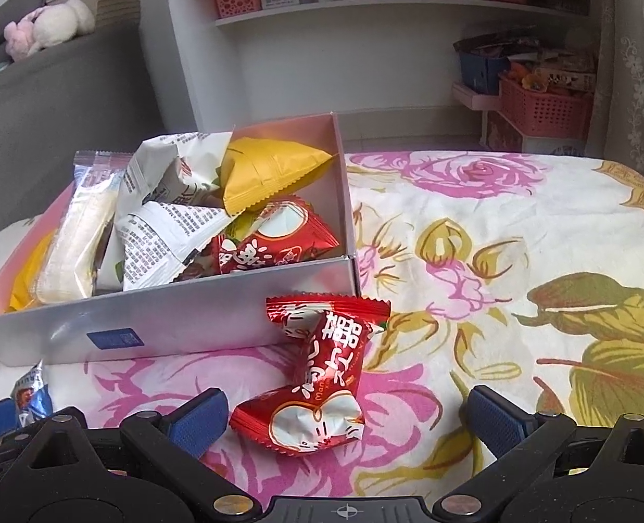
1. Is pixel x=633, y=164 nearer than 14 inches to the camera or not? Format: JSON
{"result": false}
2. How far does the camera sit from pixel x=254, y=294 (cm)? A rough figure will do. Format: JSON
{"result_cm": 16}
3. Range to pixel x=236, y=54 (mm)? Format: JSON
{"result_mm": 956}
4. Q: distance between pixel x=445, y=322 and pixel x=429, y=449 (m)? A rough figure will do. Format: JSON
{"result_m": 0.07}
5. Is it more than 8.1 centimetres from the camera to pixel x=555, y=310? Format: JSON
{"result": true}
